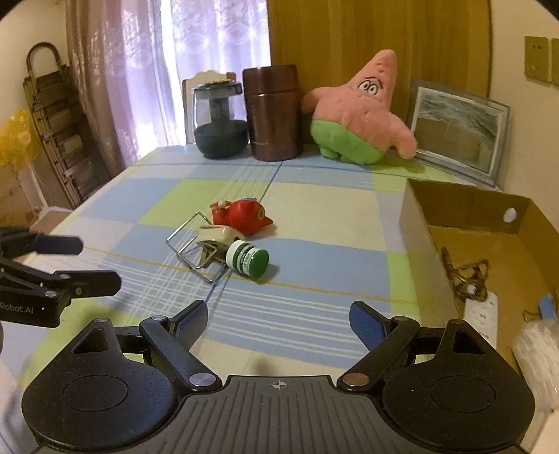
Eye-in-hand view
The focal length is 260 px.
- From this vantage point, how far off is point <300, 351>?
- 19.5 cm
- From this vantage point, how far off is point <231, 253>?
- 25.4 cm
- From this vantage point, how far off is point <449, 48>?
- 34.6 cm
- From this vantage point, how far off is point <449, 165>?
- 42.3 cm
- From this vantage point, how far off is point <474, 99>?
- 34.6 cm
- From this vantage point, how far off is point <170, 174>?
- 49.5 cm
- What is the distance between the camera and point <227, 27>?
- 103.3 cm
